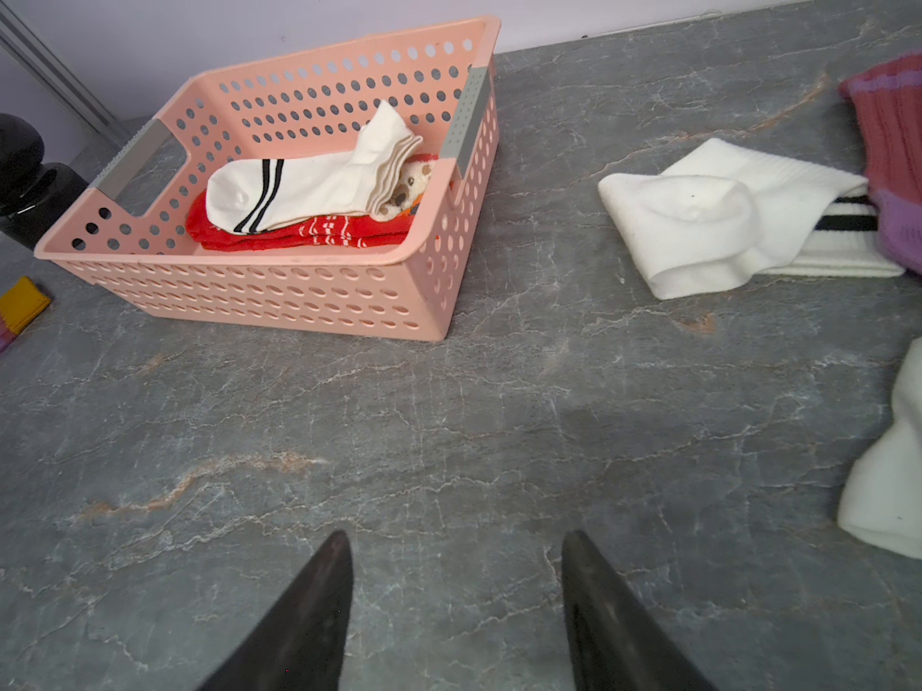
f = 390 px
Align with the pink basket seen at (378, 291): left or right? Answer: left
How far should I advance the hand so its fingertips are level with the pink basket, in mm? Answer: 124
From the wrist camera's point of view, how high or low is the pink basket relative to the gripper's aim, in mm? Positive means up. Answer: 18
